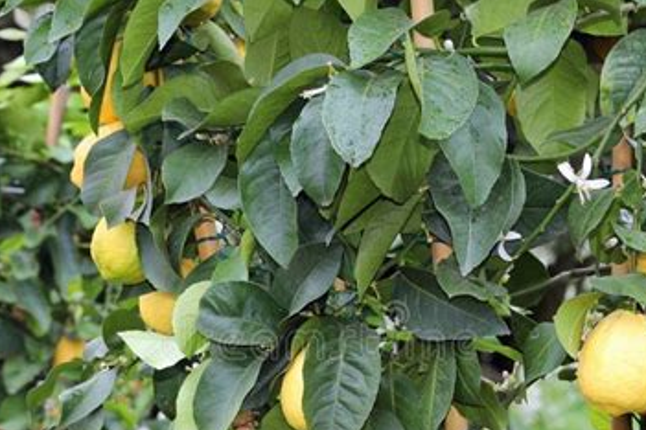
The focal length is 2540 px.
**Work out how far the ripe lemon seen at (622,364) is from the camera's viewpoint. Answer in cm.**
177.3 cm

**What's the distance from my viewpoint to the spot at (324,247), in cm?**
185.1 cm

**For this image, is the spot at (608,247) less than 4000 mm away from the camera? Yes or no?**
yes

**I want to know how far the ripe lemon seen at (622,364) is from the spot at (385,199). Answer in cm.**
21.4 cm

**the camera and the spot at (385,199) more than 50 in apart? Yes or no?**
yes

